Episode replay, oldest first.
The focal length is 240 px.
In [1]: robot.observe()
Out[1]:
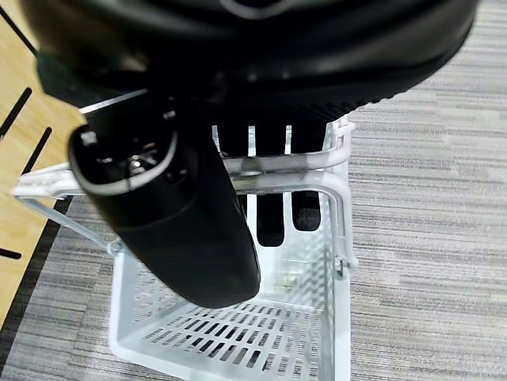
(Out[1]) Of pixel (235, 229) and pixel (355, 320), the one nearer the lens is pixel (235, 229).
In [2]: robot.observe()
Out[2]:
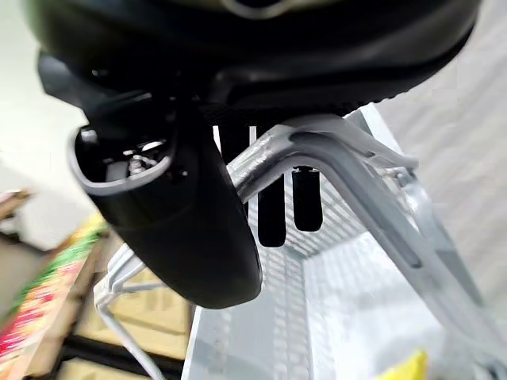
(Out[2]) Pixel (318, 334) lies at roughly 34 centimetres from the camera.
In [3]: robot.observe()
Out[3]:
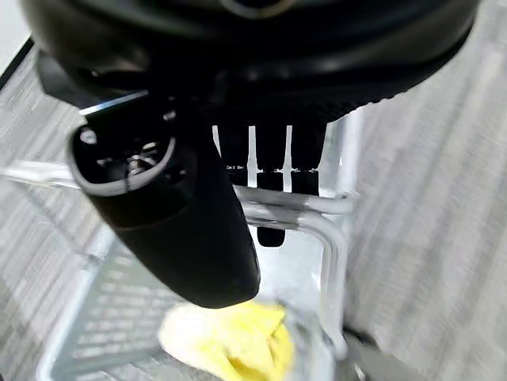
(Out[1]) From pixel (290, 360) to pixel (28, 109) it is 77 centimetres.
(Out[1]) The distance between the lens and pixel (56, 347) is 59 centimetres.
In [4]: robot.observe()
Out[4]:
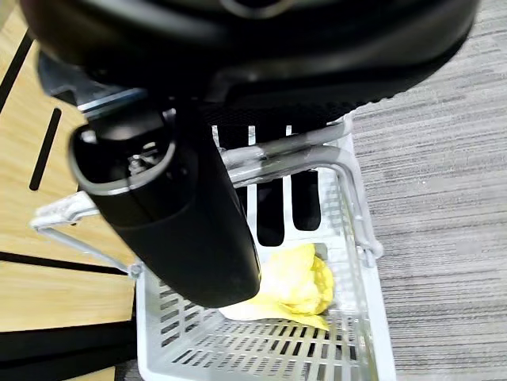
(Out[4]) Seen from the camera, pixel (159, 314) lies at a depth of 31 centimetres.
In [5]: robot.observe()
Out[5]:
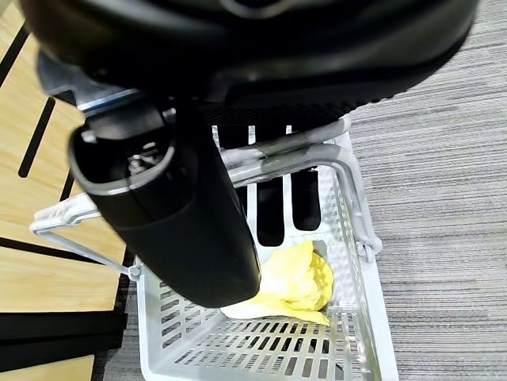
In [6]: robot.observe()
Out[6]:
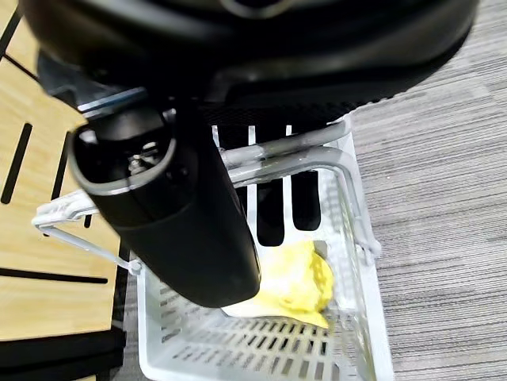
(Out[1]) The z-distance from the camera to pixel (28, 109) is 58 centimetres.
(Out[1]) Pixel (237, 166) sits 10 centimetres from the camera.
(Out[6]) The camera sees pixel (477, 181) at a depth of 57 centimetres.
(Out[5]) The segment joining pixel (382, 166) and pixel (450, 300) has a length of 34 centimetres.
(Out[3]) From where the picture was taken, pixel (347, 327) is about 53 centimetres away.
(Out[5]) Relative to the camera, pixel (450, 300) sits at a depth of 50 centimetres.
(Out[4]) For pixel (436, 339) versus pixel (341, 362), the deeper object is pixel (436, 339).
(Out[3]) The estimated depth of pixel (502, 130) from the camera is 56 centimetres.
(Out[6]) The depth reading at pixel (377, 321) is 18 centimetres.
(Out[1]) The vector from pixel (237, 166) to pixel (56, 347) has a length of 79 centimetres.
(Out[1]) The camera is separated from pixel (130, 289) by 31 centimetres.
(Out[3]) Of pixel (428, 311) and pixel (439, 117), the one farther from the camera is pixel (439, 117).
